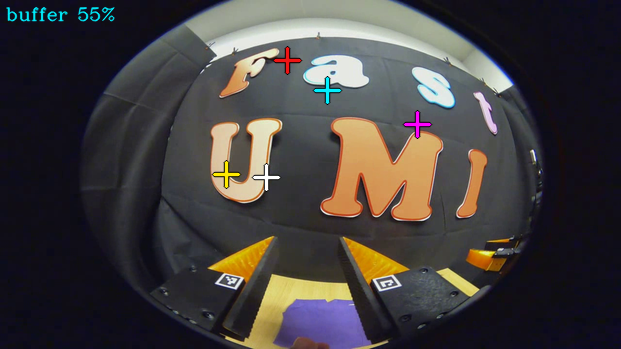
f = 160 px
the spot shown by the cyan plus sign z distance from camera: 44.0 centimeters
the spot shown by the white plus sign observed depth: 45.8 centimeters
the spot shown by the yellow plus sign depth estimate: 50.2 centimeters
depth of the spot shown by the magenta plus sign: 36.6 centimeters
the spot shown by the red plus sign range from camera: 48.6 centimeters
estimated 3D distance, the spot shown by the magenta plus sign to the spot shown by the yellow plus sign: 66.6 centimeters
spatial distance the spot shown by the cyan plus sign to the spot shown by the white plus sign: 38.0 centimeters
